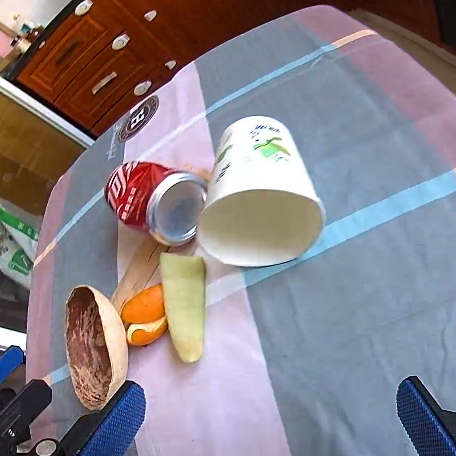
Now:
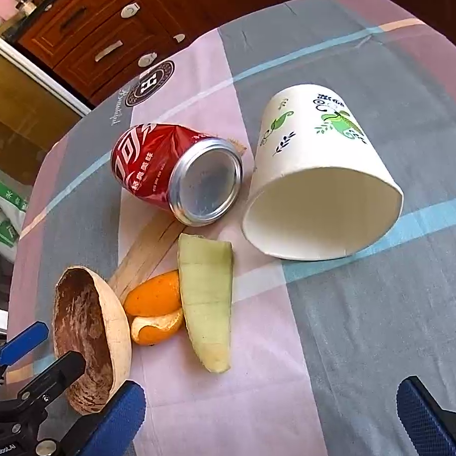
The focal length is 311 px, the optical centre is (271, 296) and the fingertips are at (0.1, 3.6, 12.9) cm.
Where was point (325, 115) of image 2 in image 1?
[257, 144]
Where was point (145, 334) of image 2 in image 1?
[136, 337]
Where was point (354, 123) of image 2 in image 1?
[284, 147]
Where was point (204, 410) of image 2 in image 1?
[186, 399]
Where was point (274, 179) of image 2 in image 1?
[210, 205]
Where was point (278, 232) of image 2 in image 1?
[231, 246]
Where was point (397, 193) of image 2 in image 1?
[316, 203]
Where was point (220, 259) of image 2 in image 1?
[194, 272]
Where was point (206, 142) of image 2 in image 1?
[174, 176]
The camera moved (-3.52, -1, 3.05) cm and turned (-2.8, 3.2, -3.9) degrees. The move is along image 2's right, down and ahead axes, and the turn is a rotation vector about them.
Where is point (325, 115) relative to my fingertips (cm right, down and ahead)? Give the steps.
Match in image 1: (257, 144)
Lens distortion: too large to triangulate
Depth ≈ 12.3 cm
Right of the camera ≈ 2.5 cm
Down from the camera ≈ -8.3 cm
Offset = (right, down, depth) - fingertips = (2.5, -8.3, 12.3) - (0.1, 3.6, 12.9) = (2.4, -11.9, -0.6) cm
Between the fingers? no
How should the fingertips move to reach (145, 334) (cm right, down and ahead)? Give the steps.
Match in image 1: (136, 337)
Lens distortion: too large to triangulate
Depth ≈ 17.4 cm
Right of the camera ≈ -7.5 cm
Down from the camera ≈ 2.3 cm
Offset = (right, down, depth) - fingertips = (-7.5, 2.3, 17.4) - (0.1, 3.6, 12.9) = (-7.6, -1.3, 4.5) cm
Between the fingers? no
